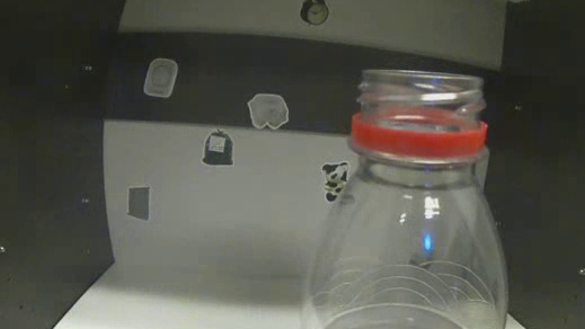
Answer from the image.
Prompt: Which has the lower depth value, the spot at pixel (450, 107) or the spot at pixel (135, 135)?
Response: the spot at pixel (450, 107)

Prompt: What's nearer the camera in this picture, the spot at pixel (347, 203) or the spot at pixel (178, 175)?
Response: the spot at pixel (347, 203)

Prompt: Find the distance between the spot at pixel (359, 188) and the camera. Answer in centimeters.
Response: 8.6 centimetres

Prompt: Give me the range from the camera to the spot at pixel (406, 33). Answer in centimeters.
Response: 39.3 centimetres

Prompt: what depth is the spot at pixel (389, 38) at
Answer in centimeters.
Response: 39.5 centimetres

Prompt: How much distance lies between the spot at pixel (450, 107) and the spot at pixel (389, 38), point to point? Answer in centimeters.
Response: 36.9 centimetres

